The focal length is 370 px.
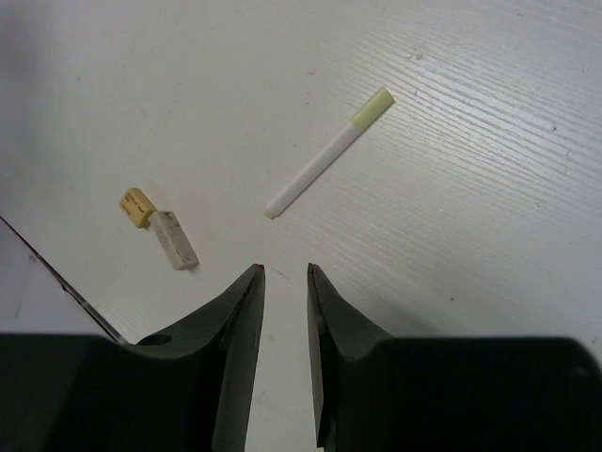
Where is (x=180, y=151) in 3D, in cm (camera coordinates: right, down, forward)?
(-10.7, -7.1, 32.4)

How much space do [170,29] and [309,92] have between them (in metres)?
0.15

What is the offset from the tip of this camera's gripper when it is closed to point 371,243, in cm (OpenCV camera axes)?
(5.4, -0.9, 10.4)

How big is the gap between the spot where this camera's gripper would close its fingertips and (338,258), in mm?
119

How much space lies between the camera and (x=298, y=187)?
27.3 centimetres

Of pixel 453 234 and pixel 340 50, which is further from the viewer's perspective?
pixel 340 50

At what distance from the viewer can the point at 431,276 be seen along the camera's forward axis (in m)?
0.24

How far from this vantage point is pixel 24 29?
0.42 m

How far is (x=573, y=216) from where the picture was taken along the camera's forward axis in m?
0.20

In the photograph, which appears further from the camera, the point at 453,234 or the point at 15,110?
the point at 15,110

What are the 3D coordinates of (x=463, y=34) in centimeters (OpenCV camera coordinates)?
(9.9, -12.0, 22.2)

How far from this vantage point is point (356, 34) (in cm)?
25.1

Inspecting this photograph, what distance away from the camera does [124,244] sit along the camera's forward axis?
1.182ft

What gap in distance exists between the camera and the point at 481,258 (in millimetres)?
224

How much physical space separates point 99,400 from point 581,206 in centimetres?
24.2

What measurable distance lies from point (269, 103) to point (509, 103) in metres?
0.16

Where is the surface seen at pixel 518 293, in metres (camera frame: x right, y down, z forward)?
(0.129, 0.036, 0.216)

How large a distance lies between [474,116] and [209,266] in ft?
0.75

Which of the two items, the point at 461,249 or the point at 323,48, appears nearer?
the point at 461,249

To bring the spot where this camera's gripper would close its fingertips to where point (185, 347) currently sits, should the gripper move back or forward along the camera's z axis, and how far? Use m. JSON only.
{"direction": "back", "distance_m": 0.080}

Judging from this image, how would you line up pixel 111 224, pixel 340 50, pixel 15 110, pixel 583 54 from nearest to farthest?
1. pixel 583 54
2. pixel 340 50
3. pixel 111 224
4. pixel 15 110

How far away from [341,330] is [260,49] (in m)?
0.26

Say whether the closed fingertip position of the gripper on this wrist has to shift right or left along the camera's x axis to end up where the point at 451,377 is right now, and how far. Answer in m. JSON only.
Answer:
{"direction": "right", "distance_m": 0.019}

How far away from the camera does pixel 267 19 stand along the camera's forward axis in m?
0.28

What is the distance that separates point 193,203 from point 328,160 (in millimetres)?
130

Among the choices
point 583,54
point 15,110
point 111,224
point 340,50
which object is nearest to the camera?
point 583,54

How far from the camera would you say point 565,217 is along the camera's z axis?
0.20m
